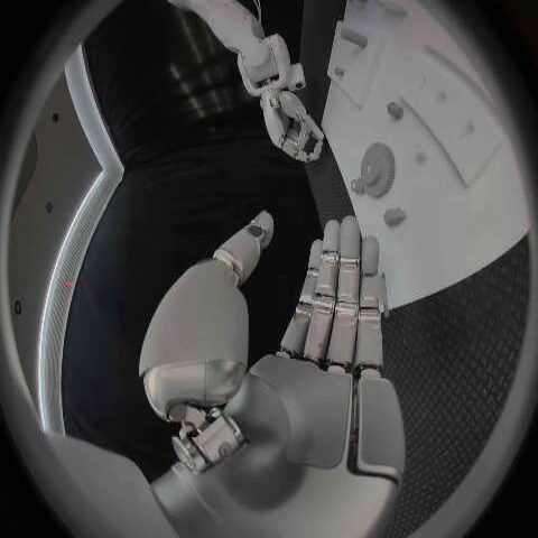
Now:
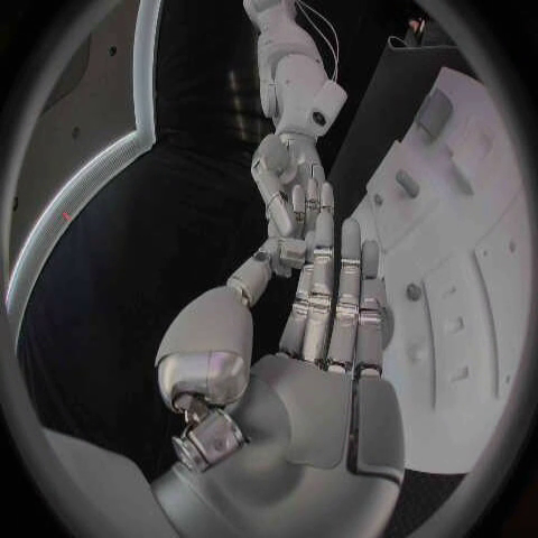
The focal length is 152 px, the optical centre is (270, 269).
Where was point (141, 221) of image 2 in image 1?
[136, 242]
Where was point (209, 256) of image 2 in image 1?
[208, 233]
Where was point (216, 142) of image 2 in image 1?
[180, 135]
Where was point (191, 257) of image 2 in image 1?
[192, 243]
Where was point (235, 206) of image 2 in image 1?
[218, 179]
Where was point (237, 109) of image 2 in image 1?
[187, 93]
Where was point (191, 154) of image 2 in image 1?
[160, 159]
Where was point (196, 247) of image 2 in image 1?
[194, 232]
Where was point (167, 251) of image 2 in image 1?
[169, 251]
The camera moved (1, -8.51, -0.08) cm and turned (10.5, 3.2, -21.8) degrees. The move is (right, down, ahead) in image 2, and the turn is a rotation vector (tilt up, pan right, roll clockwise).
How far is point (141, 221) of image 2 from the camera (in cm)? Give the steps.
Same point in image 1: (136, 242)
Lens distortion: too large to triangulate
Depth ≈ 82.5 cm
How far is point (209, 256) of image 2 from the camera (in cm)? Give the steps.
Same point in image 1: (208, 233)
Lens distortion: too large to triangulate
Depth ≈ 84.3 cm
